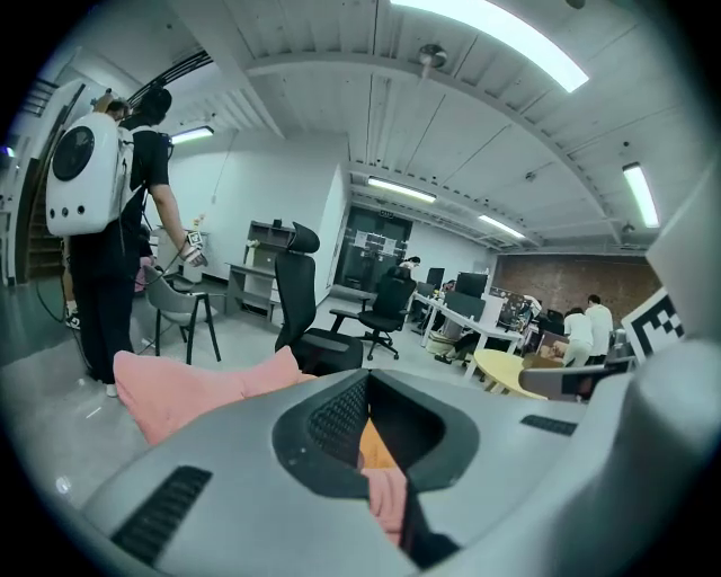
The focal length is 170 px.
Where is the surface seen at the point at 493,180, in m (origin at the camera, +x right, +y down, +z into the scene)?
(2.023, -1.673, 2.031)

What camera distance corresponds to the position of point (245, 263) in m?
2.008

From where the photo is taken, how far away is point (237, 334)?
5.231 ft

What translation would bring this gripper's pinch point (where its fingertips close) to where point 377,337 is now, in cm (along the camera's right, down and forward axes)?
(16.2, 59.4, 203.0)

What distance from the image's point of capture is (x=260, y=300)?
2035 millimetres

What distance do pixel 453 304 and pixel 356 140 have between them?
2.725 m

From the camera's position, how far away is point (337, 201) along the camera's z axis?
2.698 m

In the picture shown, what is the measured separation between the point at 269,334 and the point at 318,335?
0.995m

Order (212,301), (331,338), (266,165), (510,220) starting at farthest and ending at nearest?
(510,220) > (266,165) > (212,301) > (331,338)

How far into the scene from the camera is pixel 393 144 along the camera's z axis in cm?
201.5

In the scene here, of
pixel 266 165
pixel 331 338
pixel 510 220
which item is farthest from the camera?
pixel 510 220

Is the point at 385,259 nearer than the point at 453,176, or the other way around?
the point at 453,176

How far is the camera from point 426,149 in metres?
1.923

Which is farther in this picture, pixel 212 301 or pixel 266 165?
pixel 266 165

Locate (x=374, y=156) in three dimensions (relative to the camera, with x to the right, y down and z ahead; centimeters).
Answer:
(16.0, -216.0, 239.2)

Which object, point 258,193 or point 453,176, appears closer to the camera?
point 258,193

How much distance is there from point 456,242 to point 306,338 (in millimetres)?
4829

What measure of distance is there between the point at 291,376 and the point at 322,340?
9.54 inches

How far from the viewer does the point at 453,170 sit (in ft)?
7.238

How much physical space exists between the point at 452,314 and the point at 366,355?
1.196 metres

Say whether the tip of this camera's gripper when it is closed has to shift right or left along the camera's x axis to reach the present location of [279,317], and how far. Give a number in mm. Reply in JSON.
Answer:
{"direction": "left", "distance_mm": 1097}

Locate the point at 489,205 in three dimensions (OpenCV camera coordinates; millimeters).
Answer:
(2521, -1657, 2804)

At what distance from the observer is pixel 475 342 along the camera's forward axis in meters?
2.010

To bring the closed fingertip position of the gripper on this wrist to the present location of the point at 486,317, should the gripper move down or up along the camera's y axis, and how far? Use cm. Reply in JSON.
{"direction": "down", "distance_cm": 24.8}

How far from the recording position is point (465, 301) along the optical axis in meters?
1.801

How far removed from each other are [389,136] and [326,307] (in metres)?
3.132

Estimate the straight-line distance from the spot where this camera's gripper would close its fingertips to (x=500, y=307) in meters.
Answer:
1.837
